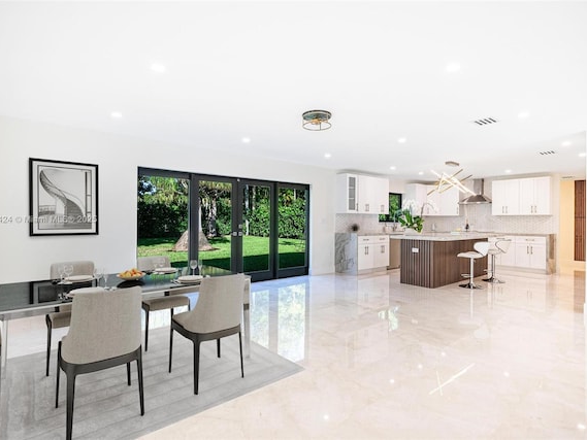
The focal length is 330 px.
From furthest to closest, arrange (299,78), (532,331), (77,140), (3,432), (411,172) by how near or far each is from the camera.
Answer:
(411,172), (77,140), (532,331), (299,78), (3,432)

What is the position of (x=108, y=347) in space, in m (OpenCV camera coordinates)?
(-1.15, 0.80, 2.07)

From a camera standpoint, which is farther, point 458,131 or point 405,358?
point 458,131

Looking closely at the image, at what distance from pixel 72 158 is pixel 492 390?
5339 mm

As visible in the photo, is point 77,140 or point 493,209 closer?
point 77,140

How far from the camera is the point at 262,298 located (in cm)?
535

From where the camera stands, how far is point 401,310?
181 inches

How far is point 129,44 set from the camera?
7.90 ft

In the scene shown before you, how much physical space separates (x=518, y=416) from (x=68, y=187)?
17.5 feet

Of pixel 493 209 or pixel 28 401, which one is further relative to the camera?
pixel 493 209

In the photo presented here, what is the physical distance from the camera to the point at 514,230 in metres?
8.93

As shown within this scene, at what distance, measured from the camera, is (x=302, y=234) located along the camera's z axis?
7.53 meters

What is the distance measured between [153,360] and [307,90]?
2.91m

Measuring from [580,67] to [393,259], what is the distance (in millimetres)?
6352

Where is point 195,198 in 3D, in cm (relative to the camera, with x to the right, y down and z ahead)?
(-170, -37, 575)

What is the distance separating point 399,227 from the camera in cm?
939

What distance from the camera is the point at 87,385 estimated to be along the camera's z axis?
8.30 ft

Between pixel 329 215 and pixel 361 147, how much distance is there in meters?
2.45

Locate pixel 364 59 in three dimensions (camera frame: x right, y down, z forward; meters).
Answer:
(0.56, -1.27, 2.60)

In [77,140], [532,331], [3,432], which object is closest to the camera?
[3,432]

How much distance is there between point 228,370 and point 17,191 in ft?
11.7

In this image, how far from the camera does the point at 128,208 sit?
496cm

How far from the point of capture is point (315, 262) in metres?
7.52
